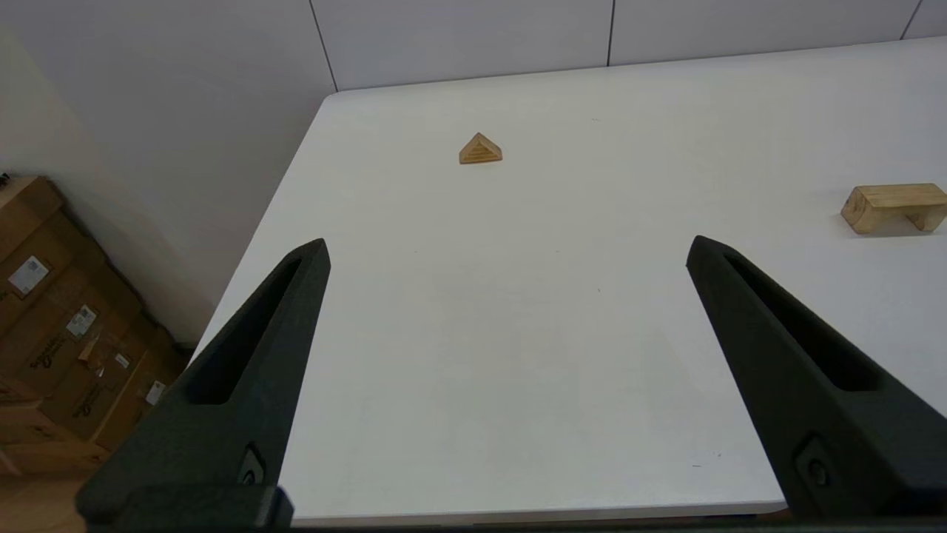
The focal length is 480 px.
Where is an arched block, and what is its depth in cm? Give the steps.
Location: (894, 207)
Edges: (893, 184), (894, 223)
Size in pixels = √((894 - 893)² + (223 - 184)²) = 39 px
Real size ≈ 3.3 cm
Distance from the camera = focal length × real size / size in pixels = 480 × 3.3 / 39 = 40.6 cm
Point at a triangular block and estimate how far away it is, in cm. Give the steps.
Location: (481, 150)
Edges: (461, 149), (498, 146)
Size in pixels = √((498 - 461)² + (149 - 146)²) = 37 px
Real size ≈ 4.2 cm
Distance from the camera = focal length × real size / size in pixels = 480 × 4.2 / 37 = 54.5 cm
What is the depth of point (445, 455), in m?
0.297
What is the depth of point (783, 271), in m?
0.379
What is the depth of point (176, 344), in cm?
127.3
